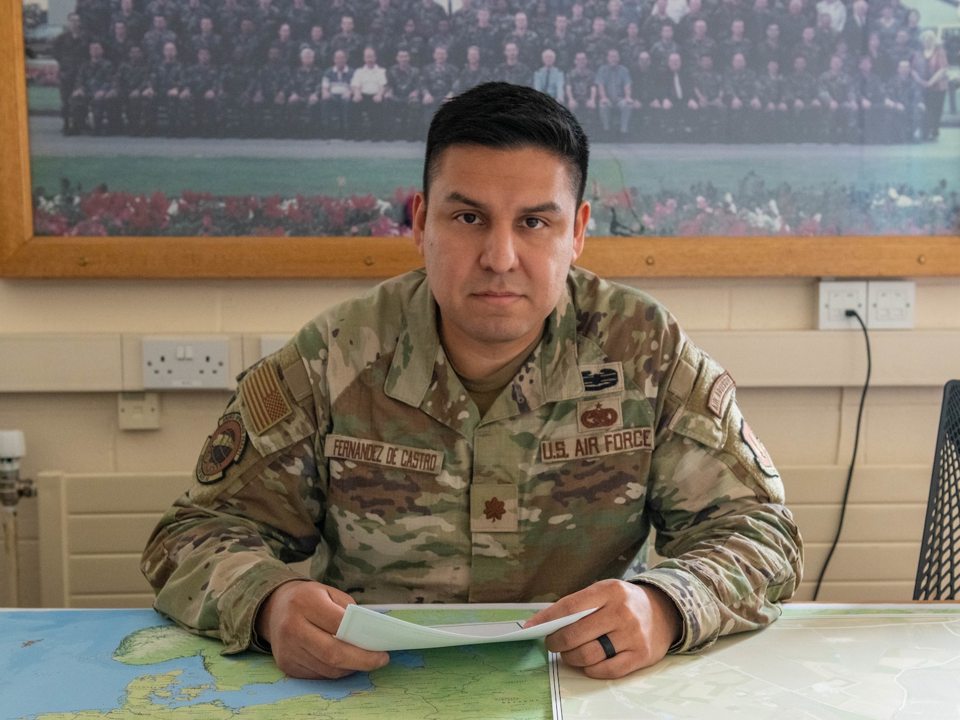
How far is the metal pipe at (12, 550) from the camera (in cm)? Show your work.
Edges: (10, 506), (12, 607)
Real span ≈ 21.1 cm
Span in pixels = √((12 − 10)² + (607 − 506)²) = 101 px
Focal length ≈ 920 px
Depth = focal length × real span ÷ span in pixels = 920 × 21.1 ÷ 101 = 192.2 cm
